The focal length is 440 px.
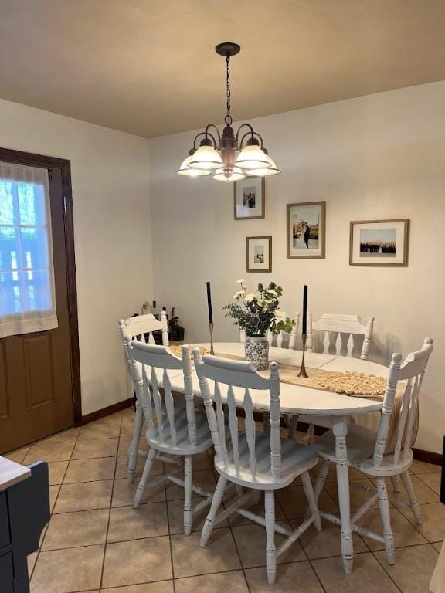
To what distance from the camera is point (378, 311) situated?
3184mm

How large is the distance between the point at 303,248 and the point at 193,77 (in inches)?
58.5

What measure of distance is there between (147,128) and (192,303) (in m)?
1.62

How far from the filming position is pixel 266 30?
2.08 meters

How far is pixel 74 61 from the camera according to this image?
2410mm

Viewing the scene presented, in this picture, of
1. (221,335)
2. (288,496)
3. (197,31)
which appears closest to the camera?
(197,31)

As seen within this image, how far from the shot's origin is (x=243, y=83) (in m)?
2.78

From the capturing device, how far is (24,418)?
10.9 ft

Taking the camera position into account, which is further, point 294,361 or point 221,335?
point 221,335

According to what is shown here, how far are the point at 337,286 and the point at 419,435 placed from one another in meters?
1.21

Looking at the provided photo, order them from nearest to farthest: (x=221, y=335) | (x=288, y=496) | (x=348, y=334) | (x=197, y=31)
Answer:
(x=197, y=31) < (x=288, y=496) < (x=348, y=334) < (x=221, y=335)

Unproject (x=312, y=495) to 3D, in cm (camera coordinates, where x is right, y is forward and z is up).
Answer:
(46, 223, -101)

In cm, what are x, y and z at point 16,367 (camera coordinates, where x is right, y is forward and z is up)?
(-152, 325, -52)

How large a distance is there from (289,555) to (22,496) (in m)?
1.51

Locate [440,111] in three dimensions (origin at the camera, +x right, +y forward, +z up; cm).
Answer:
(140, 283, 119)

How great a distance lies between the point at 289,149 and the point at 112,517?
2844 millimetres

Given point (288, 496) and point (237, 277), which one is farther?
point (237, 277)

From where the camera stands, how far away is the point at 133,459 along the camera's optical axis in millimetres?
2797

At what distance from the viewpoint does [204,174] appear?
8.15 ft

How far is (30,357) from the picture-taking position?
11.0ft

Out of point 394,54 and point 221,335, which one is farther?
point 221,335

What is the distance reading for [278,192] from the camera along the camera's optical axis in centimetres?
356

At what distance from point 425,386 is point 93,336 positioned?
267 cm
